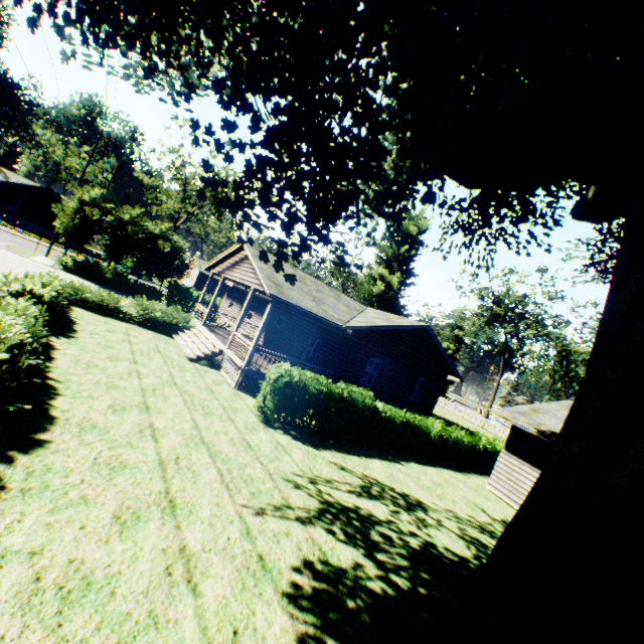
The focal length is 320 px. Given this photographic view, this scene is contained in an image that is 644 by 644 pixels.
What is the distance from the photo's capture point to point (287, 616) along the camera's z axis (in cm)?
471

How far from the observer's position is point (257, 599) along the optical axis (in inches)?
188

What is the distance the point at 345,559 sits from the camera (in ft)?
21.1

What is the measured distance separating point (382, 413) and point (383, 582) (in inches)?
335

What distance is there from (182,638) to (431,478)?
12.1 m

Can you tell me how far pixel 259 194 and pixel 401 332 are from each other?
51.9ft

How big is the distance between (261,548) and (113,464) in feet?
10.8

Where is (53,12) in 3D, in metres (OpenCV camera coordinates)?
(-3.04, -3.50, 3.65)

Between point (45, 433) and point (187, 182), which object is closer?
point (45, 433)

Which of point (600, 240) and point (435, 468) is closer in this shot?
point (600, 240)

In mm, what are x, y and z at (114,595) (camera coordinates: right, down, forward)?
(-2581, 3394, 4000)

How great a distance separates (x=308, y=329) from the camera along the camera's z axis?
20.3 metres

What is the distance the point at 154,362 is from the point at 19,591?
10.2 metres

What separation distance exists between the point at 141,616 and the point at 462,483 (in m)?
14.6

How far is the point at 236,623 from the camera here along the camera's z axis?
4305 mm

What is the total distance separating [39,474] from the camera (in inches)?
209

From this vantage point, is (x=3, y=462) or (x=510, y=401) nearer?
(x=3, y=462)

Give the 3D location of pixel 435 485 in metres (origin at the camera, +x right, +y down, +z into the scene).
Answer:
(4.60, 6.64, 13.07)

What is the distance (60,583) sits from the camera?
3.88m

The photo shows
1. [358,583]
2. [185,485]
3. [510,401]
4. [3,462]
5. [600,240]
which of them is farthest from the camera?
[510,401]

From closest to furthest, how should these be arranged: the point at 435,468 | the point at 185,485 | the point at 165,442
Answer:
the point at 185,485
the point at 165,442
the point at 435,468

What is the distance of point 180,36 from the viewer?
5.18 m

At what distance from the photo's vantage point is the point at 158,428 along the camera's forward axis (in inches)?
327
